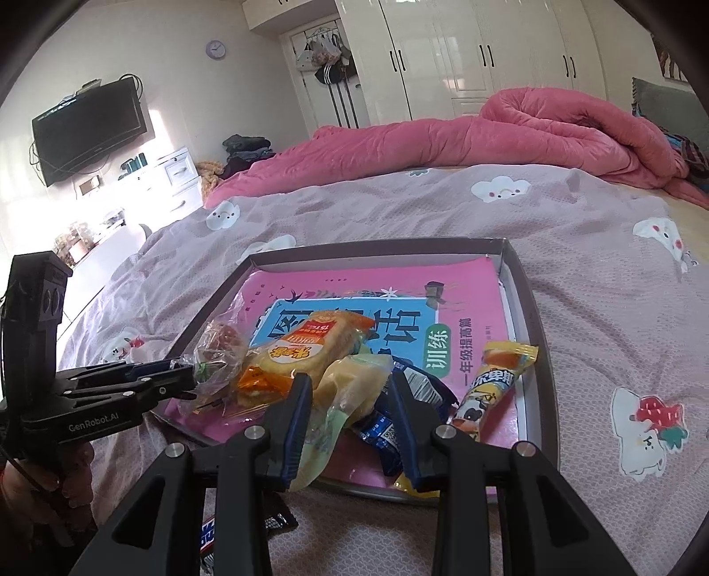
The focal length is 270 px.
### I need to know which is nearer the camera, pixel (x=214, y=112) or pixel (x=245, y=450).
pixel (x=245, y=450)

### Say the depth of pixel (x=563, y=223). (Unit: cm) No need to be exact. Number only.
24

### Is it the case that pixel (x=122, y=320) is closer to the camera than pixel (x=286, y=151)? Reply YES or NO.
YES

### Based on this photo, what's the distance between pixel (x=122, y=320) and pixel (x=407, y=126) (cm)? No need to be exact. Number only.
77

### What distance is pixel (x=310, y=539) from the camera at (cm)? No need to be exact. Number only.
11

